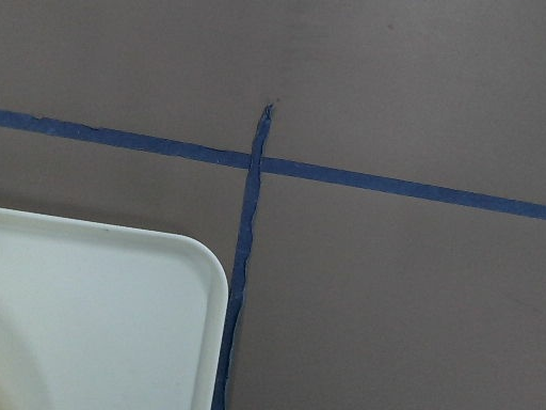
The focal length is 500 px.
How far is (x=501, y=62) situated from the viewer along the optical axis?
1.158 feet

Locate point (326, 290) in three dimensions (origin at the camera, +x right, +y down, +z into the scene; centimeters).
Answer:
(3.4, 5.4, 31.6)

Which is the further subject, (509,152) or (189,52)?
(509,152)

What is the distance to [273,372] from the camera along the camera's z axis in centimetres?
30.6

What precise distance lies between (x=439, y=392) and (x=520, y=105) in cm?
20.6

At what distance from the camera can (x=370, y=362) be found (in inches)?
12.48

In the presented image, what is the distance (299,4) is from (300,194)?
128mm

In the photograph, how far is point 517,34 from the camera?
35.7 centimetres

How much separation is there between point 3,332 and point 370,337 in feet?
0.71

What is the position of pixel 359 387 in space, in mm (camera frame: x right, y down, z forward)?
(54, 114, 314)

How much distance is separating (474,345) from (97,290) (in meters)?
0.24

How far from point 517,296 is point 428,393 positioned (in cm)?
9.0

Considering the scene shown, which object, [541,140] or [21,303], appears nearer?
[21,303]

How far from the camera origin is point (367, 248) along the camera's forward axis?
1.061ft

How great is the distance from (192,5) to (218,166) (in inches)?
4.18

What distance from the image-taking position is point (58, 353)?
283 millimetres

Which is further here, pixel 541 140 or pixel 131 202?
pixel 541 140

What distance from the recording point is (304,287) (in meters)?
0.31

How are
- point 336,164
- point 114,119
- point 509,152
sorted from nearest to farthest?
point 114,119 < point 336,164 < point 509,152

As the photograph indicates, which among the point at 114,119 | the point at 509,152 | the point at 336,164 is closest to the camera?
the point at 114,119

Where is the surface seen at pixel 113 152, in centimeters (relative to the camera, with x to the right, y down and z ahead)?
(-9.7, -3.2, 30.1)

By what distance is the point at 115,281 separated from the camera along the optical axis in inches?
11.49

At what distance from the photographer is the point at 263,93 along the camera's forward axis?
0.32 m
